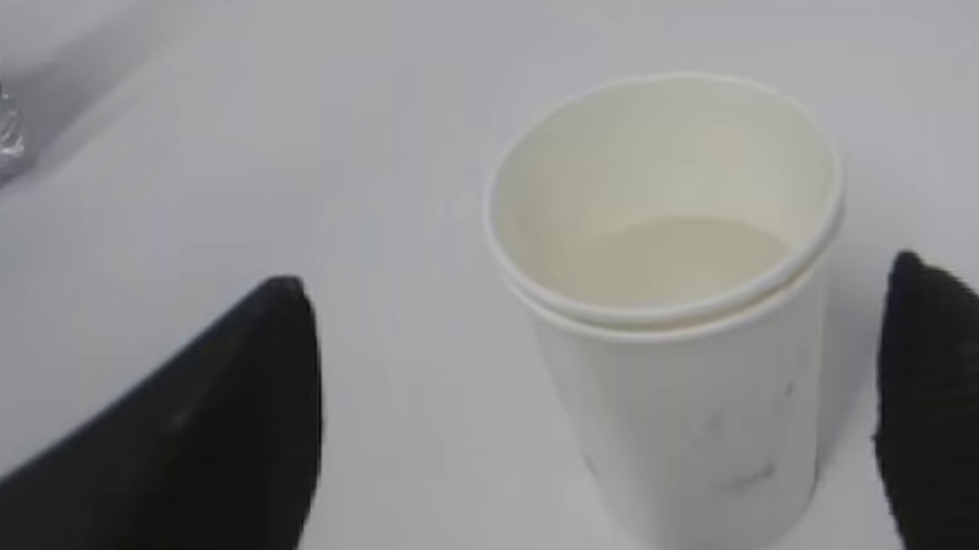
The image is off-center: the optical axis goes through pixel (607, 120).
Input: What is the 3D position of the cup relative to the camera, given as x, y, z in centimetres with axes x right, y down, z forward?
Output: [1.3, 2.3, 26.3]
